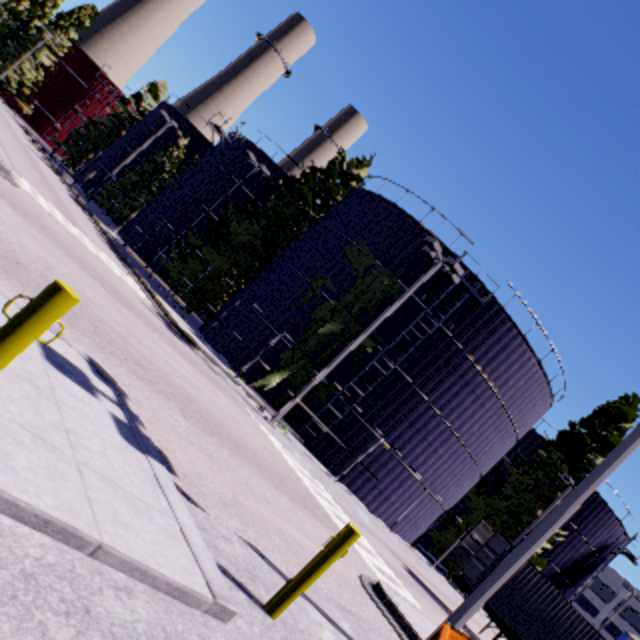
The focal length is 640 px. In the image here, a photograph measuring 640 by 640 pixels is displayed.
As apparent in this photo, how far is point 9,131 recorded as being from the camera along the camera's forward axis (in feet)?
162

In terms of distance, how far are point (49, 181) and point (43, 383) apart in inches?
1426

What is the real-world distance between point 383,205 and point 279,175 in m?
17.7

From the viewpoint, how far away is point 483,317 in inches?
1278

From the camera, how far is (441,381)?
3221cm

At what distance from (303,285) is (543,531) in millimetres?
27016

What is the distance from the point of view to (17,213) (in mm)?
18804

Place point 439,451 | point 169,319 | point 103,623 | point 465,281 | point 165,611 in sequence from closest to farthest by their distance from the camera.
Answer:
point 103,623 → point 165,611 → point 169,319 → point 465,281 → point 439,451

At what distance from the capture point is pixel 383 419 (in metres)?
31.8

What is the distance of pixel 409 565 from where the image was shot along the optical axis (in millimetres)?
26542

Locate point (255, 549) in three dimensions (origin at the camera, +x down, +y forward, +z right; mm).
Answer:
(3200, 8741, -869)

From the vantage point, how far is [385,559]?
69.5 ft

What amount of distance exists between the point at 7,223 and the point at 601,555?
45.0m

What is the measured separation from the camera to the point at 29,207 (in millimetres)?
22135

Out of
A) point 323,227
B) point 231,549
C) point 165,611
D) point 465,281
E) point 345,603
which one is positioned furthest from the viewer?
point 323,227

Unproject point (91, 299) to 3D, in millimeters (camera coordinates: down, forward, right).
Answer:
(-315, 16706, -5252)

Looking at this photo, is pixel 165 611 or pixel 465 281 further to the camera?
pixel 465 281

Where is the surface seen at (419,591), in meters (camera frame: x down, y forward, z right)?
(9.73, 21.48, 3.55)

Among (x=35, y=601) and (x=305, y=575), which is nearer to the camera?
(x=35, y=601)

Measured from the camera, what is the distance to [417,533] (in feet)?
116

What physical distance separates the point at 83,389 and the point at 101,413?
1.51ft

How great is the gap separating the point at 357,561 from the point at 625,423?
31885 mm

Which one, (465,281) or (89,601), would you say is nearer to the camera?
(89,601)
